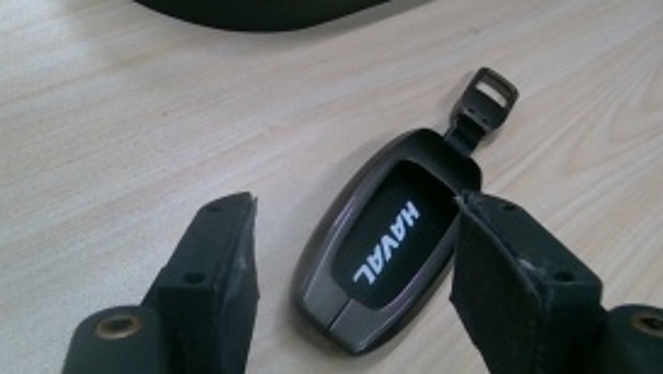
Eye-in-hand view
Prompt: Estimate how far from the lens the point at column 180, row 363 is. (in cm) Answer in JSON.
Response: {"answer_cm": 7.5}

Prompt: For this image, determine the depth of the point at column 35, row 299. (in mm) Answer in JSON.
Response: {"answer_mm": 131}

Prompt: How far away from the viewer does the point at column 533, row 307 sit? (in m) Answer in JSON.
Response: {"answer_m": 0.073}

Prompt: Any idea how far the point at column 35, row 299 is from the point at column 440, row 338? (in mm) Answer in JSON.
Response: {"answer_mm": 117}

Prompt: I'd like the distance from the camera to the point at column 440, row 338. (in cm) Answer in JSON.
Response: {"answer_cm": 16.6}

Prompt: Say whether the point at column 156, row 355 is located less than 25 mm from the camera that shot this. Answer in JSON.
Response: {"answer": false}

